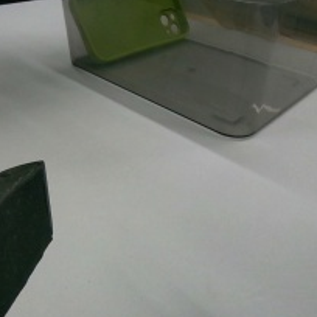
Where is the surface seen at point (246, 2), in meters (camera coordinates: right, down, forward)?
(0.054, -0.096, 0.201)

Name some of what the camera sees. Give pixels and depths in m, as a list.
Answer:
- box (221,75): 0.234 m
- green phone case (131,16): 0.269 m

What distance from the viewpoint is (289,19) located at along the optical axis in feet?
0.717

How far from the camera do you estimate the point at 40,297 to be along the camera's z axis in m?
0.154

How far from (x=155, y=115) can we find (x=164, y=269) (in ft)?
0.489

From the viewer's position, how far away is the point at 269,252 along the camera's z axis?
0.571ft

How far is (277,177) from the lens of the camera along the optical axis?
0.223 m

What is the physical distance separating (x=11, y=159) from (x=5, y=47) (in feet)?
0.753

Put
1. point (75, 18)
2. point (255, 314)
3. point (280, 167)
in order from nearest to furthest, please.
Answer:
1. point (255, 314)
2. point (280, 167)
3. point (75, 18)

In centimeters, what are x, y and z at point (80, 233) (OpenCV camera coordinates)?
(-4.2, 4.0, 18.3)

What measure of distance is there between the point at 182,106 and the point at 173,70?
1.18 inches

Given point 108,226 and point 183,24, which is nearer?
point 108,226

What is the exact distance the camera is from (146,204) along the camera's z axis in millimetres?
201

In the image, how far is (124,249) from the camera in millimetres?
176

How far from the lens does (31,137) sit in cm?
25.6

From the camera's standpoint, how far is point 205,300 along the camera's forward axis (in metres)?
0.153

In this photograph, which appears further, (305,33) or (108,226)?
(305,33)

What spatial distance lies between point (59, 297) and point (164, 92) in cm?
18.1
